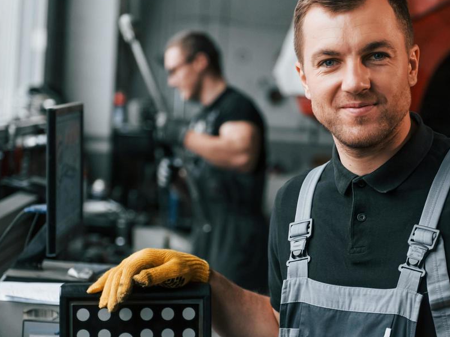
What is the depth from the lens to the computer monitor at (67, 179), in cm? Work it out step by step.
Edge pixels: (65, 104), (64, 249)
Actual size across the view: about 37.6 cm
Size in the image = sqrt((65 - 64)^2 + (249 - 104)^2) = 145 px
Focal length: about 830 px
Depth = focal length * actual size / size in the image = 830 * 37.6 / 145 = 215.2 cm
